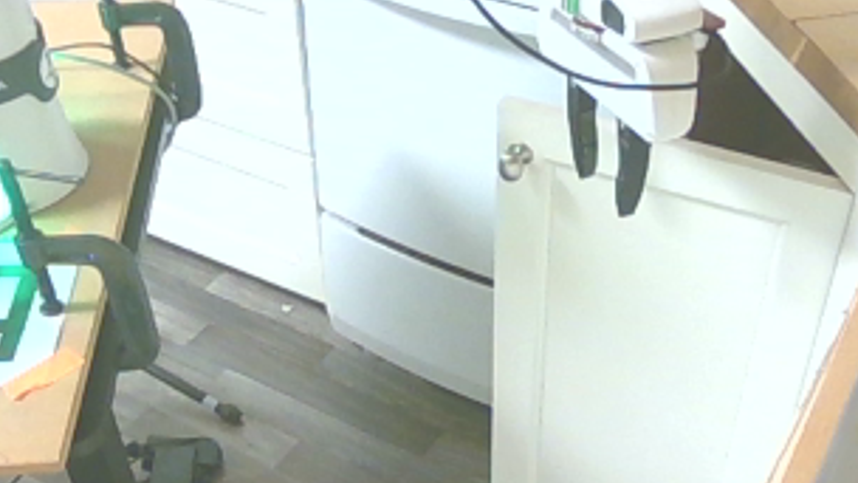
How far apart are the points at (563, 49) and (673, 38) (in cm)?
14.3
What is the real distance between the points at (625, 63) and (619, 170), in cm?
10.1
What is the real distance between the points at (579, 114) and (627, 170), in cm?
8.0
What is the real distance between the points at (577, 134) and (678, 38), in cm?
17.5
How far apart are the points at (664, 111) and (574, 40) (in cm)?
13.0
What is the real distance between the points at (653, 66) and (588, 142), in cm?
17.8
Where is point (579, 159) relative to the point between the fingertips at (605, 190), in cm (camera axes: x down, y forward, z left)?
-2.8, 1.2, 2.2
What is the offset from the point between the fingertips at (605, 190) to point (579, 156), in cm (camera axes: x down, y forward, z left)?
-3.0, 1.0, 2.2
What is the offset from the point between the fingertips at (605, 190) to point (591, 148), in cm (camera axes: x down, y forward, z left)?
-3.8, 1.1, 1.2
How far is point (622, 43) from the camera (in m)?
0.83
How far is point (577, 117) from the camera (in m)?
0.97
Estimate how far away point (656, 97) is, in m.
0.82
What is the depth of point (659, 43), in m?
0.82
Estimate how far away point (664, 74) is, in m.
0.82
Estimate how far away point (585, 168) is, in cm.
99.2
